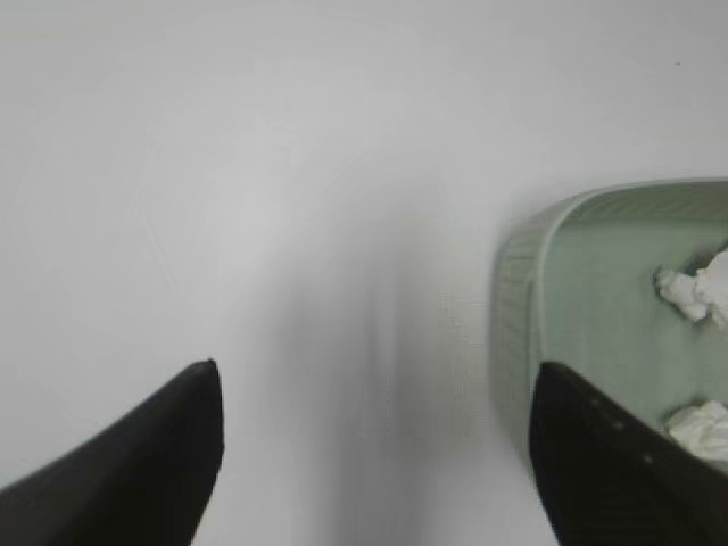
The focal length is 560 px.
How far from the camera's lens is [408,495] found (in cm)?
30.7

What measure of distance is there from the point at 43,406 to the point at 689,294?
34.2 cm

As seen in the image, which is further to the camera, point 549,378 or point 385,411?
point 385,411

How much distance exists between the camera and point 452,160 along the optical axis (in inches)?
11.90

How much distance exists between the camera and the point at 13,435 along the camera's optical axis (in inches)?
11.93

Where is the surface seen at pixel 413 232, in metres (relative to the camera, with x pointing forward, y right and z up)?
(0.303, 0.025, 0.014)

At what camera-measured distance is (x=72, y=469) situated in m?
0.077

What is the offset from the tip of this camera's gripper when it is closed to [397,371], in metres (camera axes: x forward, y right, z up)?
(0.186, 0.014, -0.030)

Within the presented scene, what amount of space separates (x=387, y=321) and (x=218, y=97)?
0.494 feet

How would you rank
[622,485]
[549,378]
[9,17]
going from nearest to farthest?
[622,485] → [549,378] → [9,17]

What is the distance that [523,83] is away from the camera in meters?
0.301

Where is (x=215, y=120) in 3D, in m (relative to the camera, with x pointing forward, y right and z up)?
(0.300, -0.081, 0.074)

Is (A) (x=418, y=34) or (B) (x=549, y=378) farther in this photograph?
(A) (x=418, y=34)

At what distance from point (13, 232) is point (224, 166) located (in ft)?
0.384

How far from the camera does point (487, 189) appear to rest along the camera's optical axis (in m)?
0.303

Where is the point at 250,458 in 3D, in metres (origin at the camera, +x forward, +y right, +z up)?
(0.307, -0.064, -0.110)

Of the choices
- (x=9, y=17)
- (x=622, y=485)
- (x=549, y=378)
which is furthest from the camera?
(x=9, y=17)

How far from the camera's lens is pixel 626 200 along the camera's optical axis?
0.287 metres

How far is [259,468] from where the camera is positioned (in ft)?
1.007

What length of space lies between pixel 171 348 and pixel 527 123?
228 mm

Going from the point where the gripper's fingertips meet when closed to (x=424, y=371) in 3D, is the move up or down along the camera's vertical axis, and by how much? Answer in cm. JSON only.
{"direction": "down", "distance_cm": 3.0}

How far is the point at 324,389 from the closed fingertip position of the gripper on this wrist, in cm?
19.2

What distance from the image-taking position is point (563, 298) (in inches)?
11.74

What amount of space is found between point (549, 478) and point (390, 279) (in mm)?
199

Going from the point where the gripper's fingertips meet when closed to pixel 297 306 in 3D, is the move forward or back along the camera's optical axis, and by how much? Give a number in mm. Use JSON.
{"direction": "forward", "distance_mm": 184}

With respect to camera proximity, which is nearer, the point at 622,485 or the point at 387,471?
the point at 622,485

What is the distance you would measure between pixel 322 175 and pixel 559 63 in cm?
14.0
